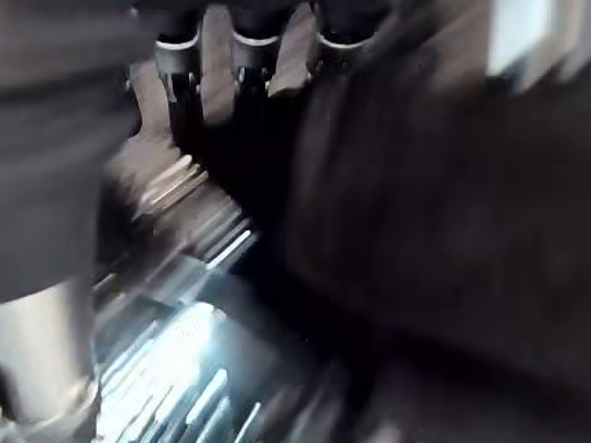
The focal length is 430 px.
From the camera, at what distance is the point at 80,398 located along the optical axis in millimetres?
77

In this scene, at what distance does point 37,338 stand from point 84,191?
2.6 cm

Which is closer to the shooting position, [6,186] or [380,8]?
[6,186]

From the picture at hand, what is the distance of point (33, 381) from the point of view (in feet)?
0.220

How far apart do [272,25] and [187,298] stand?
9.1 cm

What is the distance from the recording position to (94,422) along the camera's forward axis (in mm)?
83

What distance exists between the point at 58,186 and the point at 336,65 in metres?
0.105

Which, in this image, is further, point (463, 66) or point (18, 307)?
point (463, 66)

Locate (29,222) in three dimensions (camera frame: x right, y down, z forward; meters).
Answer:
(-0.037, 0.000, 0.056)

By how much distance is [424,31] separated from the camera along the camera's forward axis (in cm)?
16.2

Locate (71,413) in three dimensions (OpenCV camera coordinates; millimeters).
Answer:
(-43, 37, 77)

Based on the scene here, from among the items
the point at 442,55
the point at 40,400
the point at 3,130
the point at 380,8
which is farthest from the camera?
the point at 442,55

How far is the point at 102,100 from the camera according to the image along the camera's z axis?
0.059 metres

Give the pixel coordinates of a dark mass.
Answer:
(490, 246)

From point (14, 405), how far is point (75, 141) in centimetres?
4.9

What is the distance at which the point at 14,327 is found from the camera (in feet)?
0.200

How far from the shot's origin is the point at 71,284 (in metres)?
0.065

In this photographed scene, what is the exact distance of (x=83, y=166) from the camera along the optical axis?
0.059 metres
